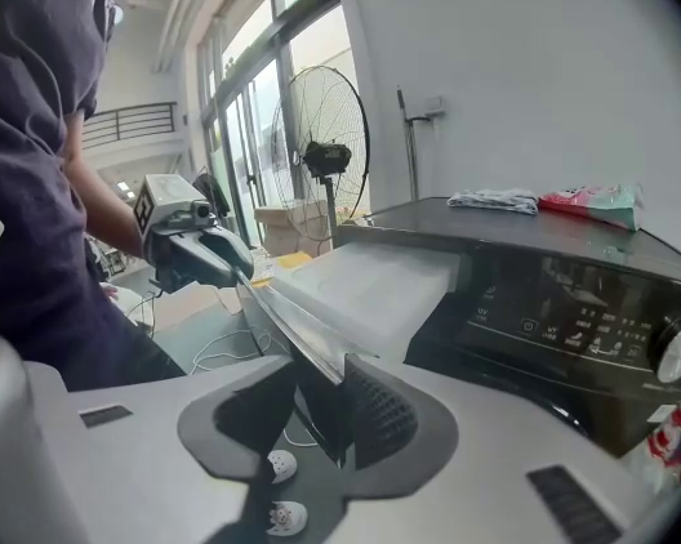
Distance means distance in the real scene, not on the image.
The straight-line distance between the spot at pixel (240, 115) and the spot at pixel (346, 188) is 2.03 metres.
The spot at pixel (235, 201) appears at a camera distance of 2.76 metres.
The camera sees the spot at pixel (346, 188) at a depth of 1.52 metres.
